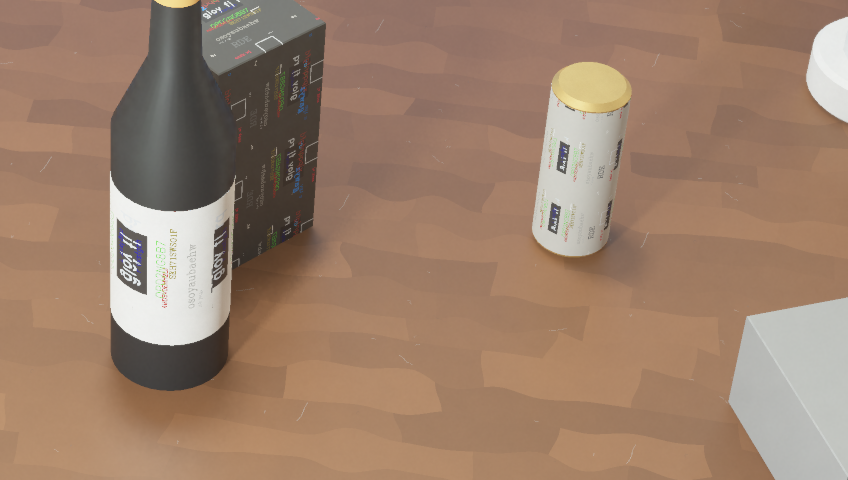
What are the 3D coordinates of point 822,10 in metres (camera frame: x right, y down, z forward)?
(0.310, -0.179, 2.051)

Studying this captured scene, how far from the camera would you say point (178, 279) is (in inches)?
63.65

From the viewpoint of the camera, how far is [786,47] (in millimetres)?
2010

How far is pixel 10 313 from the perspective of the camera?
1721 mm

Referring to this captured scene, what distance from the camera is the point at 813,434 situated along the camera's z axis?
1.595 m

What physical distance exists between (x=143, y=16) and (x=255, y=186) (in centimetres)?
29.2

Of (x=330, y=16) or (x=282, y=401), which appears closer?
(x=282, y=401)

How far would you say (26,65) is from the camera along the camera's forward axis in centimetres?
192.1

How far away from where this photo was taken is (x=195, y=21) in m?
1.524

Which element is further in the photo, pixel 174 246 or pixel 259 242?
pixel 259 242

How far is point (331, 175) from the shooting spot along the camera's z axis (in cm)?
185.3

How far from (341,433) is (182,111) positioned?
24.5cm

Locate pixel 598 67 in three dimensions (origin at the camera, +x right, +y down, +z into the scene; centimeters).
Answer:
(11.6, -11.4, 174.9)

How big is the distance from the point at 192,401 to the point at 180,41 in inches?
10.32

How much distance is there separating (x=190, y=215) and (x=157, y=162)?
0.045 meters

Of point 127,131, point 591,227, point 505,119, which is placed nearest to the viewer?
point 127,131

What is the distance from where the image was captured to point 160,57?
5.037 feet

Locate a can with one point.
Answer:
(581, 159)
